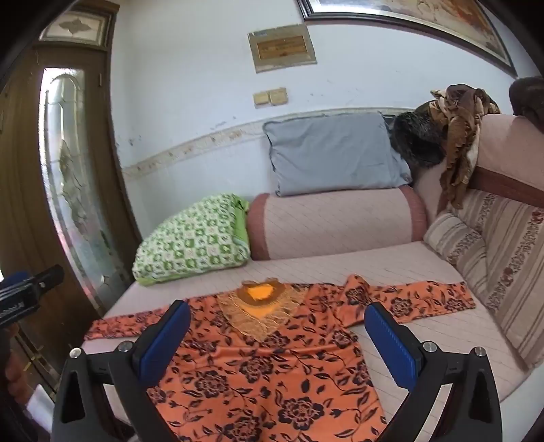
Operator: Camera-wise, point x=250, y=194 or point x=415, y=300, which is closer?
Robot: point x=415, y=300
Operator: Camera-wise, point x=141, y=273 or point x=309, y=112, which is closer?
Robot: point x=141, y=273
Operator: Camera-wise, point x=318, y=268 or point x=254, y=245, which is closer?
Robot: point x=318, y=268
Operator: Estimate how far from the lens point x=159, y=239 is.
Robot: 78.6cm
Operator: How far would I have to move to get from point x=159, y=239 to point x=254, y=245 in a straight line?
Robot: 41.2cm
